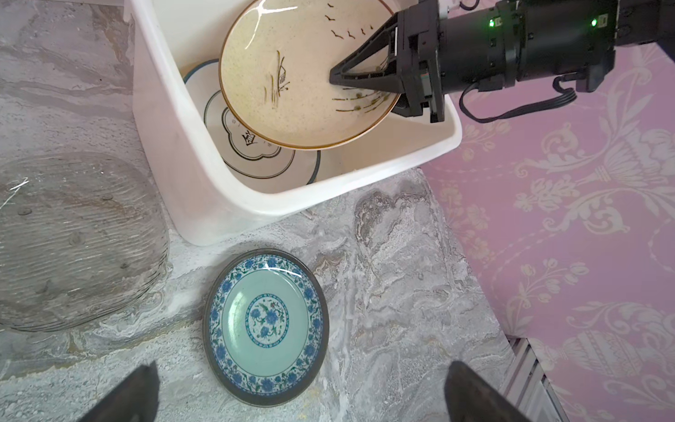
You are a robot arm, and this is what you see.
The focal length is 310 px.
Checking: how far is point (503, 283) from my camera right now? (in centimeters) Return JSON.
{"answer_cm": 67.5}

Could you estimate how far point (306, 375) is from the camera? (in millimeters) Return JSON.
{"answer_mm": 344}

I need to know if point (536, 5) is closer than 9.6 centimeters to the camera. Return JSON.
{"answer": false}

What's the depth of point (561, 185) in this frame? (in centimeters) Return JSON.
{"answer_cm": 56.6}

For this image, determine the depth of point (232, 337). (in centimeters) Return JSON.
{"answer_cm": 31.5}

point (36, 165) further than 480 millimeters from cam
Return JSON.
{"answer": false}

